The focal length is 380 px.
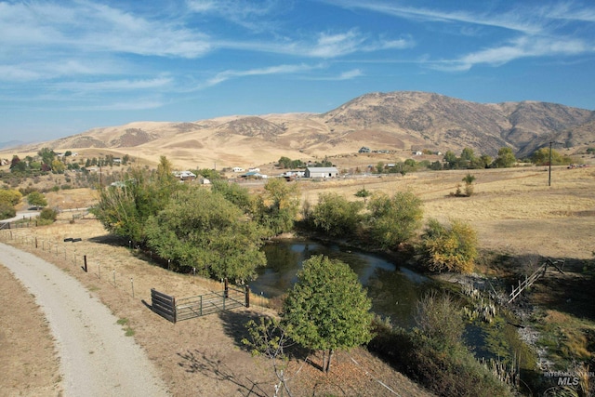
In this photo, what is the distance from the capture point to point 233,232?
2842 cm

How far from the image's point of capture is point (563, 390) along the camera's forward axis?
1531cm

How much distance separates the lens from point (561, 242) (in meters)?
33.6

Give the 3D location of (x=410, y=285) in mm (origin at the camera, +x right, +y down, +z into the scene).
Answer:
(9398, 7271, 31359)

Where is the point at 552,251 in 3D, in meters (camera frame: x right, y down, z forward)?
(21.30, 4.42, 31.45)

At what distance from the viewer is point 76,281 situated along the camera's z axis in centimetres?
2342

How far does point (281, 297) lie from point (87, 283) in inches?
476

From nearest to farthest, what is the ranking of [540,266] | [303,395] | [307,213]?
[303,395] → [540,266] → [307,213]

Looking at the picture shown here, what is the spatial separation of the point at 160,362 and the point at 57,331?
5738mm

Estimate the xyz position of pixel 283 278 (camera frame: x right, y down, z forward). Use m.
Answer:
(-1.27, 7.07, 33.34)

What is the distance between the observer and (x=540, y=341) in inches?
806

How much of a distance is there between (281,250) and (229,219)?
16848 mm

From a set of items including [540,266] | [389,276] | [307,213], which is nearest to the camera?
[540,266]

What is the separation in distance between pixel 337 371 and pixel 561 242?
29.7 m

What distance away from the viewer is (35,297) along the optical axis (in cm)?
2028

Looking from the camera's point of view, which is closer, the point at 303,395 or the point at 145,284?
the point at 303,395

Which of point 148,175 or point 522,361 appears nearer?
point 522,361

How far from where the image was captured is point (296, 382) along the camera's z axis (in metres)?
13.0

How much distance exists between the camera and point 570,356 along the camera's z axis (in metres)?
18.7

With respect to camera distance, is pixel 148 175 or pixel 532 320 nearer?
pixel 532 320

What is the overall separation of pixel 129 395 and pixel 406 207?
32588mm

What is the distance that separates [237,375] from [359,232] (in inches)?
1387

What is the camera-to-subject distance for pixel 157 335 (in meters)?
16.0
